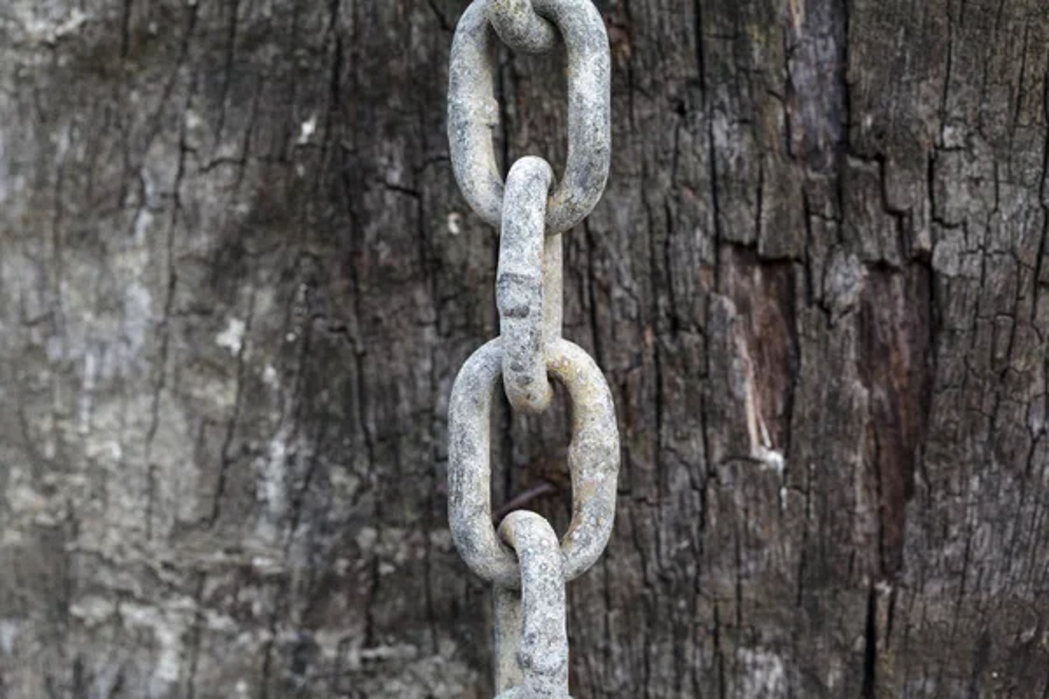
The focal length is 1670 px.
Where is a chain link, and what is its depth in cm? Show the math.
Pixel: (527, 285)
Edge pixels: (527, 158), (527, 411)
Size in pixels = 411 - 158 = 253 px
Actual size ≈ 4.8 cm
Distance = focal length × actual size / size in pixels = 1670 × 4.8 / 253 = 31.7 cm
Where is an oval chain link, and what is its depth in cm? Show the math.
Pixel: (581, 462)
Edge pixels: (513, 588), (555, 341)
Size in pixels = √((555 - 513)² + (588 - 341)²) = 251 px
Actual size ≈ 5.0 cm
Distance = focal length × actual size / size in pixels = 1670 × 5.0 / 251 = 33.3 cm
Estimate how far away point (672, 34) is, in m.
0.416
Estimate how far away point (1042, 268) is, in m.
0.412
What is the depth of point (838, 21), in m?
0.409
